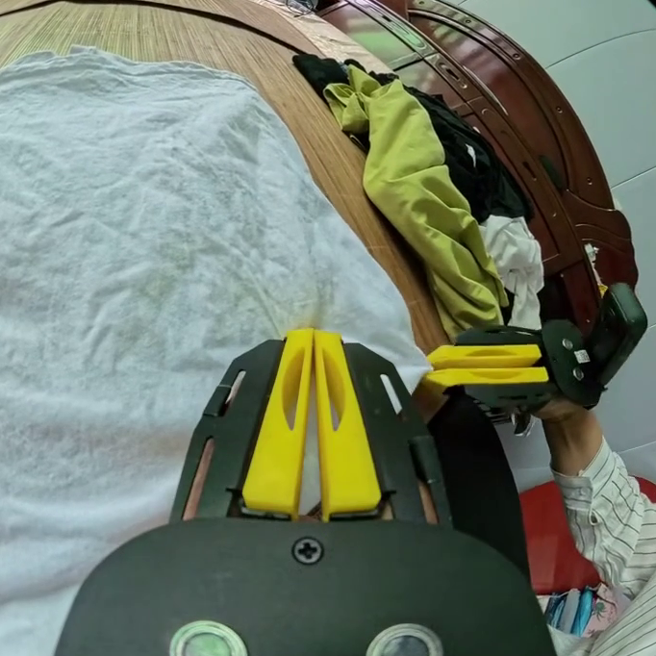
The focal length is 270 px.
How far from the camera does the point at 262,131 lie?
25.5 cm

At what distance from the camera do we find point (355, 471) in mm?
67

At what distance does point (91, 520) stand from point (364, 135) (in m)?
0.68

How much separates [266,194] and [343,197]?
167mm

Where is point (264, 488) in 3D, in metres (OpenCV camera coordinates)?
(-0.016, 0.041, 0.061)

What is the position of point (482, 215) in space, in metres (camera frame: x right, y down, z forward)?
(0.423, -0.304, 0.640)

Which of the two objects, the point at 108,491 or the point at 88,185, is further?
the point at 88,185

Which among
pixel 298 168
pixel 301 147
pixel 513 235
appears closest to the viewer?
pixel 298 168

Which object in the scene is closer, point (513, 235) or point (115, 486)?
point (115, 486)

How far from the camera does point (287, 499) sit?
5.9 cm

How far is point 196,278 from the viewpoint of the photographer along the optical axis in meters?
0.16

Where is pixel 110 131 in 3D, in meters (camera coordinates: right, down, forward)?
(-0.173, -0.165, 0.140)

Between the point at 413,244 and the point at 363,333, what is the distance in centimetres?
20.3

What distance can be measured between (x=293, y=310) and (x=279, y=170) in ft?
0.51

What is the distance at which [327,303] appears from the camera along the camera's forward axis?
23.4 centimetres

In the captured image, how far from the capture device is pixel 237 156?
215 millimetres

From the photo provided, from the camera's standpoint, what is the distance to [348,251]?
28.0 centimetres

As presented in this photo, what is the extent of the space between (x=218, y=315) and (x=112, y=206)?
106 mm

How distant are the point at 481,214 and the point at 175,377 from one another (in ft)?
2.59

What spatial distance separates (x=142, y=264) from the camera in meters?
0.14

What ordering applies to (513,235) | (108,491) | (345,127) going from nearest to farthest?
(108,491) < (345,127) < (513,235)

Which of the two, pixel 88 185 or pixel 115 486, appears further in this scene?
pixel 88 185

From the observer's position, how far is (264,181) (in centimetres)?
23.0
